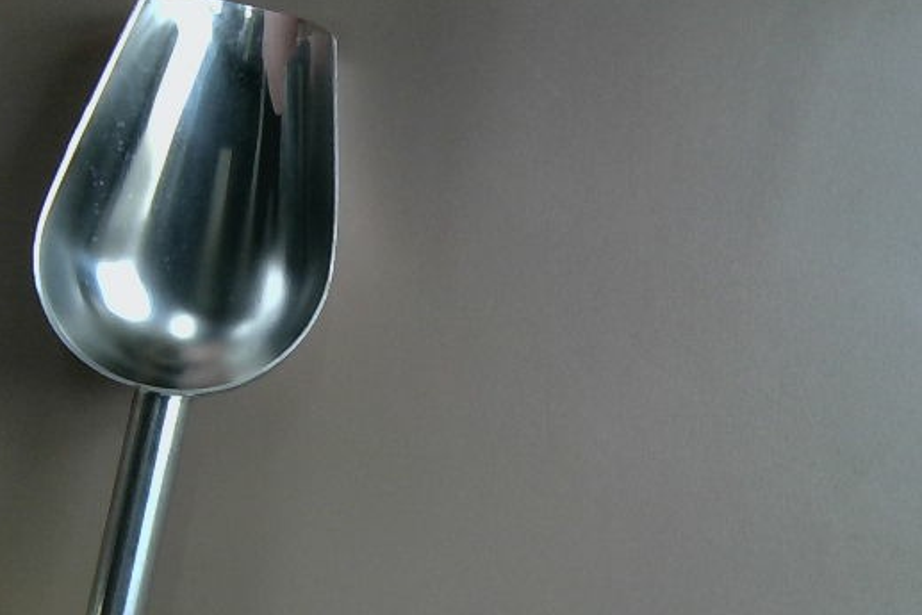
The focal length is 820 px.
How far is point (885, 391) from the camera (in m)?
0.337
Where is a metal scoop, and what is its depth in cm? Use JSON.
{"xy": [184, 250], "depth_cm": 30.2}
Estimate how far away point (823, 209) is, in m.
0.330
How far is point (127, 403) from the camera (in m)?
0.320
